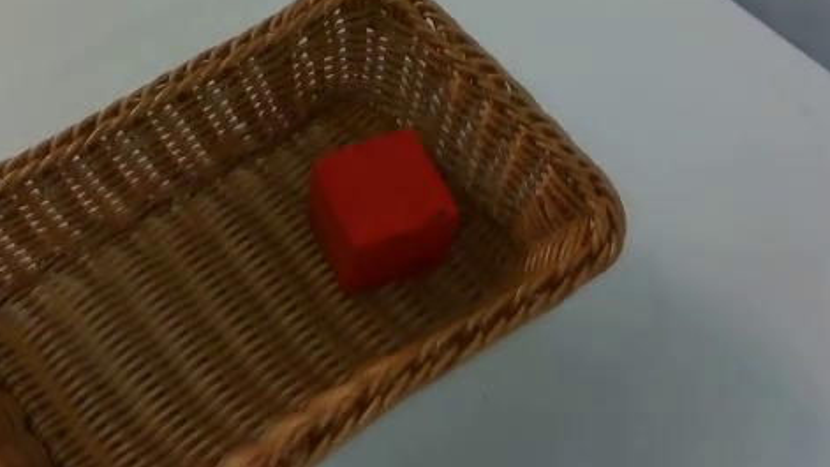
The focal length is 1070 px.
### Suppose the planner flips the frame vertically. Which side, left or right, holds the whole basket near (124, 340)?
left

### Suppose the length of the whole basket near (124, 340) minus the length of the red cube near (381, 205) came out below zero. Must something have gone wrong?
yes

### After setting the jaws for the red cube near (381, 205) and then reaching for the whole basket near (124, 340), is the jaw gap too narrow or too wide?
too narrow

